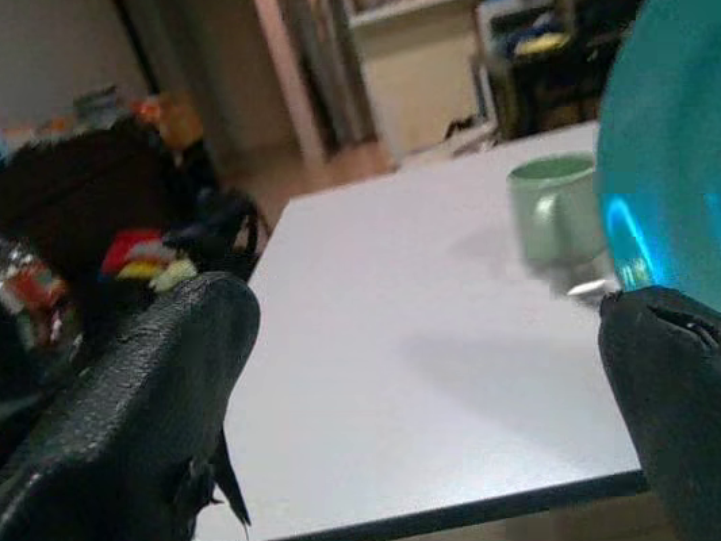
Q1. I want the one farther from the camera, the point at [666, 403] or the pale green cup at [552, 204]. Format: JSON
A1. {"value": "pale green cup at [552, 204]"}

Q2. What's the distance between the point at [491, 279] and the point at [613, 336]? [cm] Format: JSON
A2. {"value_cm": 37.9}

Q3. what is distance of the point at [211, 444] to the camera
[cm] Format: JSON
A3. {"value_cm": 8.3}

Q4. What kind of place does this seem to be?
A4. It looks like a cluttered indoor room with a white table in it.

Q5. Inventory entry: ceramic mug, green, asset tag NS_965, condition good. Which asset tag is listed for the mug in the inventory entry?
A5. The mug's asset tag is NS_965.

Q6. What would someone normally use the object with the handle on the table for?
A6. Drinking hot beverages

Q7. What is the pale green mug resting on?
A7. The white table

